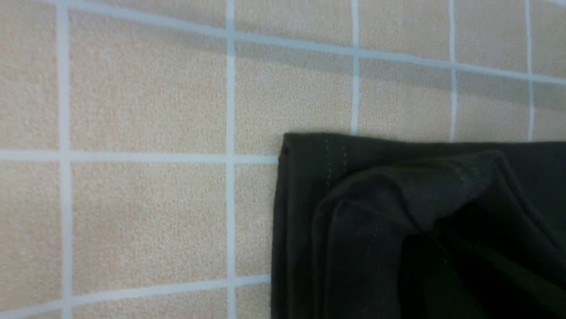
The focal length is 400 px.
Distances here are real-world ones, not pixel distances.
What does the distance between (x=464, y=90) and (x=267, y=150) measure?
10.7cm

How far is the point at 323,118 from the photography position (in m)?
0.158

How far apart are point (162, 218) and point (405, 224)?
96mm

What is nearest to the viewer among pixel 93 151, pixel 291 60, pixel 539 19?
pixel 93 151

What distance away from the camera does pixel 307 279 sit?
87 mm

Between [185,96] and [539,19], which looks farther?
[539,19]

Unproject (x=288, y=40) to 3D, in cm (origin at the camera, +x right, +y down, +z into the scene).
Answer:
(0.2, -4.7, 15.1)

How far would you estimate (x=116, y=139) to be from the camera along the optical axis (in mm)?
124

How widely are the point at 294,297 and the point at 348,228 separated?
0.252ft

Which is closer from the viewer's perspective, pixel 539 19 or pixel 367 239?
pixel 367 239

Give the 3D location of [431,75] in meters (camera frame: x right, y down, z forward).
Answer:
(0.067, -0.040, 0.183)

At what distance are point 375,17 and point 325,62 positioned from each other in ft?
0.101

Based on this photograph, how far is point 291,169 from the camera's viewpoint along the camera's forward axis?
0.149 m

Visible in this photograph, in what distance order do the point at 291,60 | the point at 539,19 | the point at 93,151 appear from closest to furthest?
the point at 93,151 < the point at 291,60 < the point at 539,19

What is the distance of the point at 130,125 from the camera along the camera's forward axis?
0.126m

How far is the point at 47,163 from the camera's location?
115 millimetres

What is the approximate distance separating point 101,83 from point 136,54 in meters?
0.014

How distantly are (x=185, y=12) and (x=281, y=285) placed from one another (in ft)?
0.329

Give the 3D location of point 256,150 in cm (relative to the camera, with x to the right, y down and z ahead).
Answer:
(-1.0, -0.5, 14.4)

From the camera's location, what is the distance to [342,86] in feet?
0.535

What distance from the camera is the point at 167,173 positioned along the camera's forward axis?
12.8 centimetres

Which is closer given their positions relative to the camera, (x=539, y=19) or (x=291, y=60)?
(x=291, y=60)

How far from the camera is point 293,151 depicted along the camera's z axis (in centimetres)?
14.9
